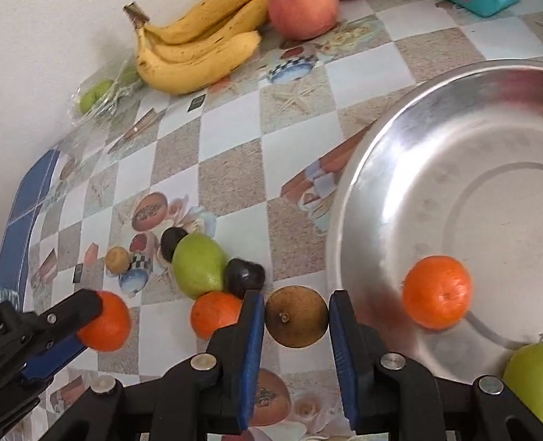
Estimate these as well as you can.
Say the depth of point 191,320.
Somewhere near 7.8 inches.
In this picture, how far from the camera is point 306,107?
Looks like 10.4 inches.
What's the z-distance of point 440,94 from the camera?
Somewhere near 7.0 inches.
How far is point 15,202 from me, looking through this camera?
I'd say 24.8 inches.
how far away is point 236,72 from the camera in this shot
The camera is 13.4 inches from point 236,72.
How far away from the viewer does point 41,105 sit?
Roughly 20.2 inches.
